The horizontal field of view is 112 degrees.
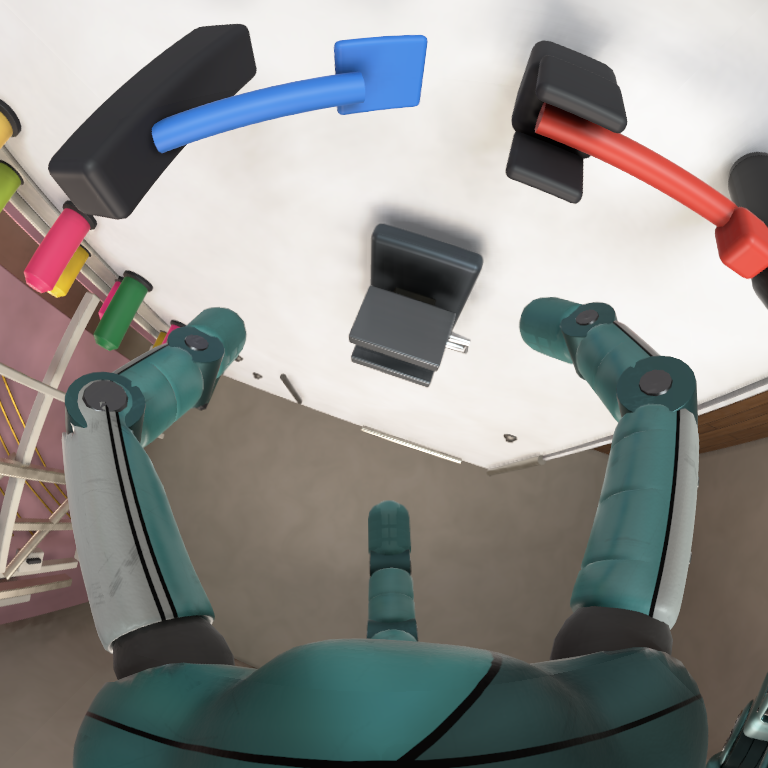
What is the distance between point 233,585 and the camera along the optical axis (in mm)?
3006

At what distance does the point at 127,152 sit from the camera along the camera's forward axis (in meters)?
0.149

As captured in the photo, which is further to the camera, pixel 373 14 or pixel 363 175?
pixel 363 175

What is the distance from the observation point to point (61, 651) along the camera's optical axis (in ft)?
5.152

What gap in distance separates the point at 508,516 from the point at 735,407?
2.147 m

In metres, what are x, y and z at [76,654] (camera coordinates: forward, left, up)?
(1.650, 2.135, -1.878)

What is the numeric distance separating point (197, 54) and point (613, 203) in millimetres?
373

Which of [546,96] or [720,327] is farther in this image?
[720,327]

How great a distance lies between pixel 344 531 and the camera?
10.512 ft

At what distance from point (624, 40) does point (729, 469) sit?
10.919 feet

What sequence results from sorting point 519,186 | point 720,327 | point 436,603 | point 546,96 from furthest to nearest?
point 436,603
point 720,327
point 519,186
point 546,96

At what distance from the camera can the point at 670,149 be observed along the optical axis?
0.227 m

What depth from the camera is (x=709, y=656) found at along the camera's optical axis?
1.542 m

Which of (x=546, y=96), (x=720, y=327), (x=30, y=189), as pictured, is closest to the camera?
(x=546, y=96)

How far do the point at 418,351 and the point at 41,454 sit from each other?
2.296 metres

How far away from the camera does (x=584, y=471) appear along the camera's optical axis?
134.69 inches

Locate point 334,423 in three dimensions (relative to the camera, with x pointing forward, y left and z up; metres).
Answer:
(3.473, 0.442, -0.353)

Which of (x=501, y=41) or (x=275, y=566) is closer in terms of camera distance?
(x=501, y=41)

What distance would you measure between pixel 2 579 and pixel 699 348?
3016mm

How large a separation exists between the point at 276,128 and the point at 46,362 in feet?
6.559

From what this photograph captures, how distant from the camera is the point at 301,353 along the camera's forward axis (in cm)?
113.9

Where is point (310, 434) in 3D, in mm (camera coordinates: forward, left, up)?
(3435, 656, -450)

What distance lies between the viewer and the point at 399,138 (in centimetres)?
33.9
